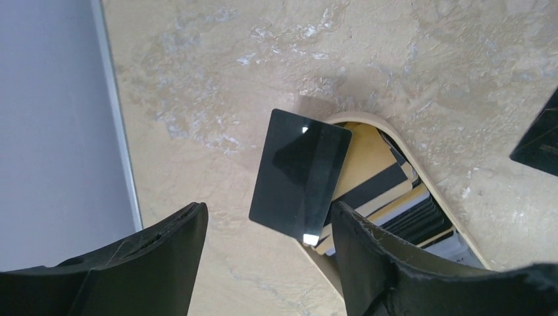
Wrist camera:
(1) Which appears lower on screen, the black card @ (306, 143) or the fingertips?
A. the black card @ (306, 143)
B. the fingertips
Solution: B. the fingertips
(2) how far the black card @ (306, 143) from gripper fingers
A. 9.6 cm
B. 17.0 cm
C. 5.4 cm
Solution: C. 5.4 cm
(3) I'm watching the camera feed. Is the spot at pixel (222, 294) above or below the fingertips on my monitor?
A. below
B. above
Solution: A. below
